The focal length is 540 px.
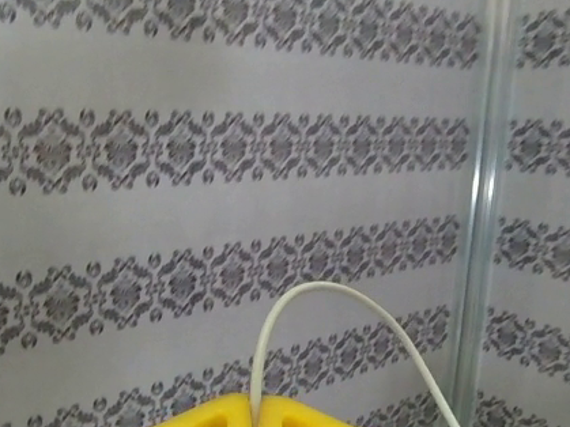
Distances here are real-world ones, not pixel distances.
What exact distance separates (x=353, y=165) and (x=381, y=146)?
5.1 centimetres

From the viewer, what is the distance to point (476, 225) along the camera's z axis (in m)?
0.785

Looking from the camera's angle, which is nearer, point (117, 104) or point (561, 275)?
point (117, 104)

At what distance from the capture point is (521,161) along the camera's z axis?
2.417 ft

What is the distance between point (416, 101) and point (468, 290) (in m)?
0.296

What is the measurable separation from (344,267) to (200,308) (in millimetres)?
201

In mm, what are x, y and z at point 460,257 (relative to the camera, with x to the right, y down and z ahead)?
(257, 65, 801)

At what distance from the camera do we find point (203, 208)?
0.532 meters

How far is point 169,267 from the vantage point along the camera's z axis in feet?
1.702

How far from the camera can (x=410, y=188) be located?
0.713m

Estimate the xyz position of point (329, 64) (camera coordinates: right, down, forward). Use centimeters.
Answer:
(4.9, -16.4, 60.0)

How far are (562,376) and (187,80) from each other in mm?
610

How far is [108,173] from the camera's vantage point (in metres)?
0.467

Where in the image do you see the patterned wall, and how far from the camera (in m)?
(98,144), 0.458 m

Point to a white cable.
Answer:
[335, 287]

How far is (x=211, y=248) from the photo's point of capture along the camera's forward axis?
544mm

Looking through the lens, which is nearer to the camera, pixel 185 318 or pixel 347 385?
pixel 185 318

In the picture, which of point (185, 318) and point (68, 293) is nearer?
point (68, 293)

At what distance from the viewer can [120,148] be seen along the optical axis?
0.470 metres
